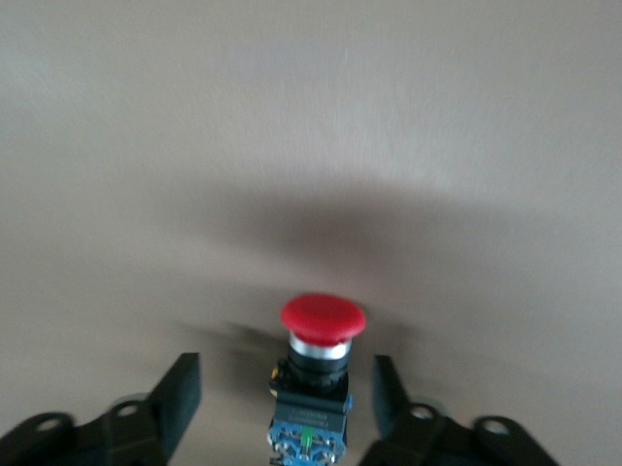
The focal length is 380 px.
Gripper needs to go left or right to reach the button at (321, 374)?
Right.
